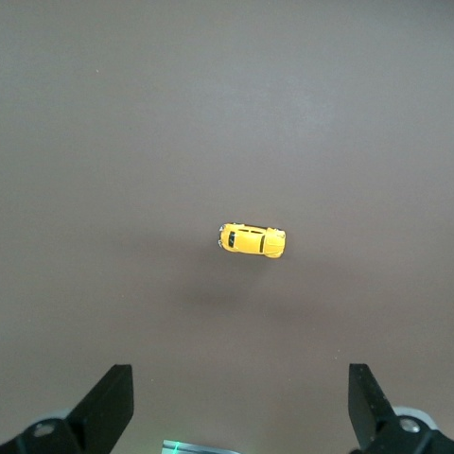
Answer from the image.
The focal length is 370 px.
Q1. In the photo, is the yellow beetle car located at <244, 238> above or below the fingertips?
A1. Above.

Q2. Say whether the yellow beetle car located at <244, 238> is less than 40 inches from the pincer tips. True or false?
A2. True.

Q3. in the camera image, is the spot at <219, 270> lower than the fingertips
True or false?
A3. False.

